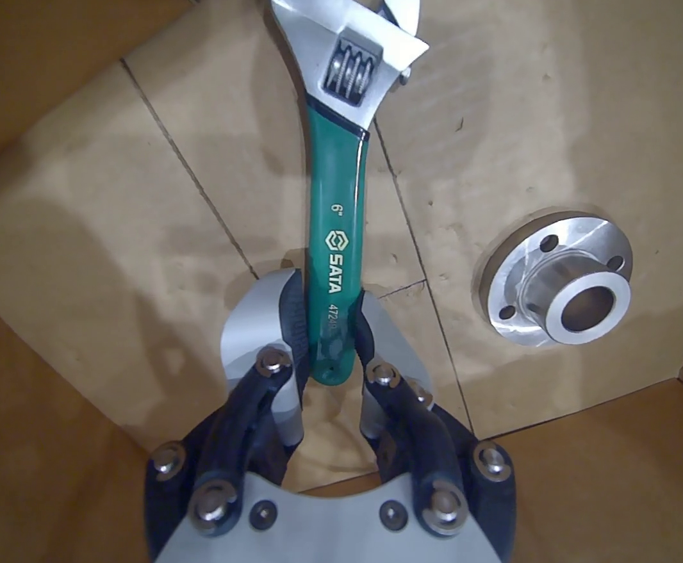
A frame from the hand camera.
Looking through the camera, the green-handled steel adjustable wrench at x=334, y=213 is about 10.5 cm away.
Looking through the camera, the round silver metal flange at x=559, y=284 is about 10.4 cm away.
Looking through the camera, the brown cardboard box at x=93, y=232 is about 11.2 cm away.
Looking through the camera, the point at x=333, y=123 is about 9.3 cm away.
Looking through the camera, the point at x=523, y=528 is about 12.8 cm away.
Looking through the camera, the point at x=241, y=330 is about 9.5 cm away.
